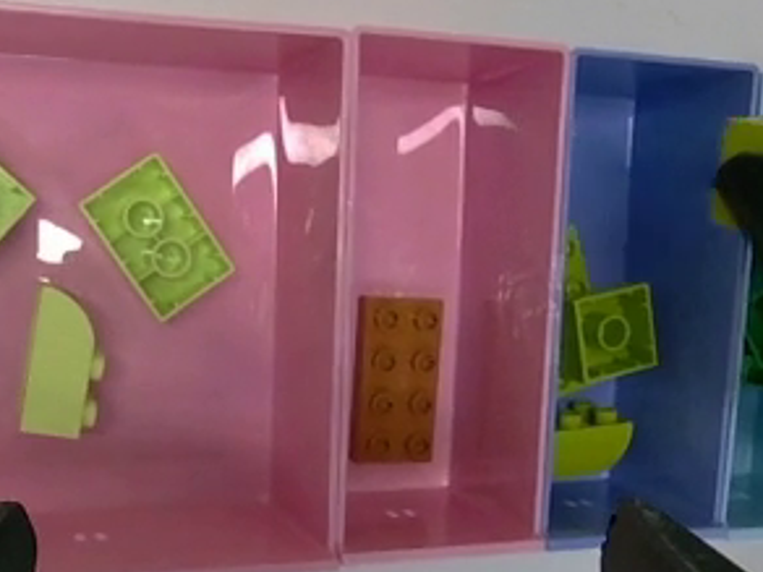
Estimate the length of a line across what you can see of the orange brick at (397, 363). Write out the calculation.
Actual span ≈ 6.3 cm
Endpoints: (391, 463), (401, 298)
Apparent span = √((401 - 391)² + (463 - 298)²) = 165 px
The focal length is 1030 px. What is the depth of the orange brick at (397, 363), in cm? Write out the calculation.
Distance from the camera = focal length · actual span / apparent span = 1030 · 6.3 / 165 = 39.3 cm
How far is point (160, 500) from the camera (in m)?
0.379
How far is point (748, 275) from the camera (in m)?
0.361
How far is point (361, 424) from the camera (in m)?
0.389
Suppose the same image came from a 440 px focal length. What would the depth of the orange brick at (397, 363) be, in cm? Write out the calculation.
Distance from the camera = focal length · actual span / apparent span = 440 · 6.3 / 165 = 16.8 cm
